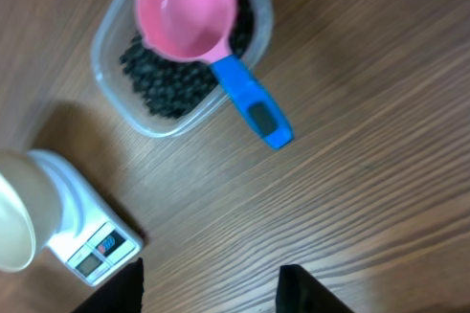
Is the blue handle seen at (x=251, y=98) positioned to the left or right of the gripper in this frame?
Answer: I'd say right.
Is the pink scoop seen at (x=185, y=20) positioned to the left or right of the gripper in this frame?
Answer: I'd say left.
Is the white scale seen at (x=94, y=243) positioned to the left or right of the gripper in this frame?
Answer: I'd say left.
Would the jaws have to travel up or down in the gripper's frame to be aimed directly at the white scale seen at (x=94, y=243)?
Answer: Move the gripper down.
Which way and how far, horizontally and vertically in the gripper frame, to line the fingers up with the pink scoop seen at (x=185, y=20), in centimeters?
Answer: Move 2.6 cm to the left and 7.4 cm up.
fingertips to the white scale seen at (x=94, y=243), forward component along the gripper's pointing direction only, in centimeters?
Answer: Something like 29.3 cm.
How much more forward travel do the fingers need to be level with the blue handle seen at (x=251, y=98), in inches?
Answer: 6.5 in more.
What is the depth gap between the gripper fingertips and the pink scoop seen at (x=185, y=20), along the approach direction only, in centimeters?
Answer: Approximately 20.4 cm.
